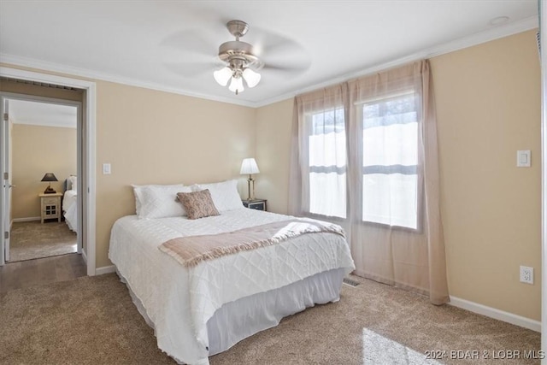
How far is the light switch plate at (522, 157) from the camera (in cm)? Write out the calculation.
Opposite edges: (523, 150), (523, 167)
Actual span ≈ 13.2 cm
Span in pixels = 167 - 150 = 17 px
Focal length ≈ 290 px
Depth = focal length · actual span / span in pixels = 290 · 13.2 / 17 = 225.2 cm
